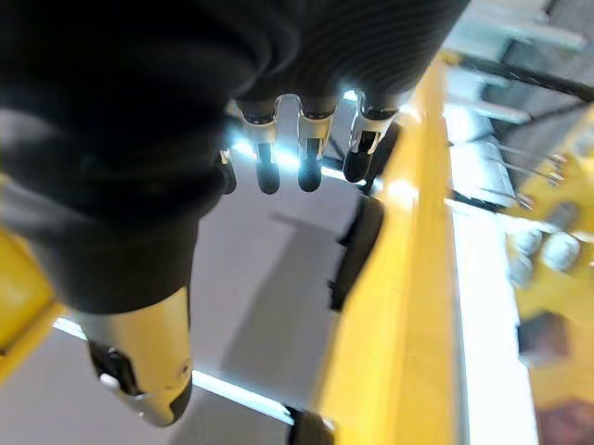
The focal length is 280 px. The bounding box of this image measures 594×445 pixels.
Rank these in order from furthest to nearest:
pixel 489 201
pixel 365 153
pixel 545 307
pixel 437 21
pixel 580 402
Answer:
pixel 489 201
pixel 545 307
pixel 580 402
pixel 365 153
pixel 437 21

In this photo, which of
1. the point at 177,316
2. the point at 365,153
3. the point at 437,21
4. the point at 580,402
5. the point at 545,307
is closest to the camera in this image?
the point at 437,21

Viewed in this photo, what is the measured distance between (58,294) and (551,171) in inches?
41.87

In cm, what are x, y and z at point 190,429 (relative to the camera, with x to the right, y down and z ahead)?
(-27.1, 54.9, 78.8)

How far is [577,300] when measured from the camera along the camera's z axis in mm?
556

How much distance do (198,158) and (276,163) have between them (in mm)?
91

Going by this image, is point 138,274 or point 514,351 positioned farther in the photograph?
point 514,351

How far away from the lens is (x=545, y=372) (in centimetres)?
57.1

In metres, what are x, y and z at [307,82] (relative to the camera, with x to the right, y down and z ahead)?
(0.006, -0.042, 0.077)

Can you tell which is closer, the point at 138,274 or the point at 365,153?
the point at 138,274

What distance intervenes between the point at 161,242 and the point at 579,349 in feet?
2.517

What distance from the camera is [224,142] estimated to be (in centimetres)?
6.3

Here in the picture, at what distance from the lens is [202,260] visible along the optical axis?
3.880 feet

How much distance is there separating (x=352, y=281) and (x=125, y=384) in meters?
0.470

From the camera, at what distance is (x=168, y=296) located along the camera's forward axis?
88 millimetres

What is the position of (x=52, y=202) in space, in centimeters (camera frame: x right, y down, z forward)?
(-4.6, -0.6, 5.5)

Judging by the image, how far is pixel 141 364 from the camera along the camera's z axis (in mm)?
104

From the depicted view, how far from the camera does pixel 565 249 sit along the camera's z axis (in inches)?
24.57

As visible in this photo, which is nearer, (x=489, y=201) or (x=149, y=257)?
(x=149, y=257)

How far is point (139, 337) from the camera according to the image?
0.093 metres

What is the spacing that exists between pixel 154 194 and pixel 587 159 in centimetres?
95.9

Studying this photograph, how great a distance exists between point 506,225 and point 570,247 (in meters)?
0.273

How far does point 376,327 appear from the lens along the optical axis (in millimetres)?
348
